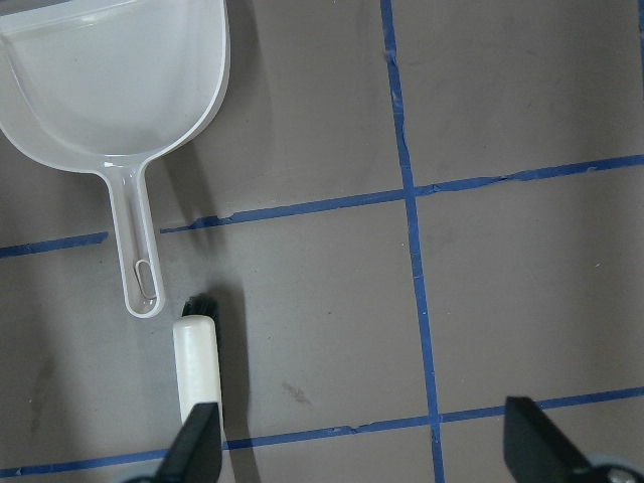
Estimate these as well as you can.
What's the camera's distance to the point at (37, 105)? Answer: 45.1 centimetres
What's the camera's distance to the point at (442, 222)? Answer: 46.3 centimetres
What's the camera's distance to the point at (507, 367)? Answer: 48.4 centimetres
What's the camera's distance to the point at (338, 74)? Answer: 44.3 centimetres
What's the camera's distance to the point at (155, 68)? Answer: 44.4 centimetres
What's the camera's distance to the point at (194, 91)? Answer: 44.6 centimetres
What distance separates the point at (490, 265) from the camera? Answer: 46.8 centimetres
I'm wondering how far the point at (194, 91) is from the point at (507, 367). Answer: 41.8 centimetres
